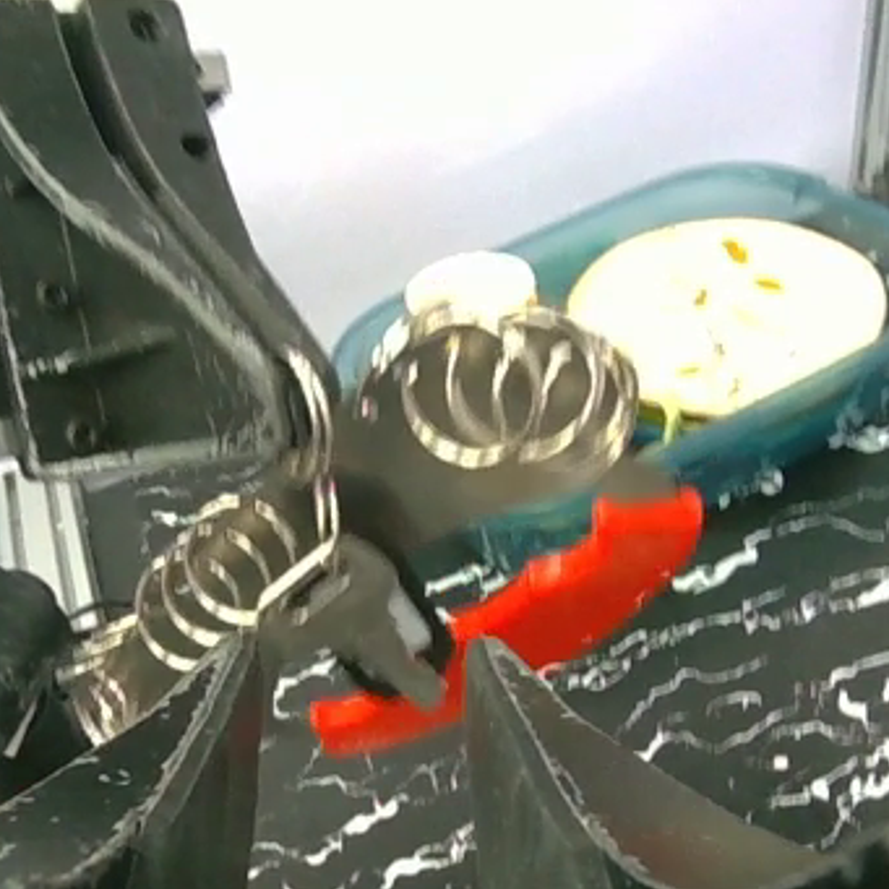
**Please estimate how far the thin key at (x=342, y=616) lies ahead of the gripper tips along its pointing axis. Reply in plain English.**
Approx. 0.8 inches.

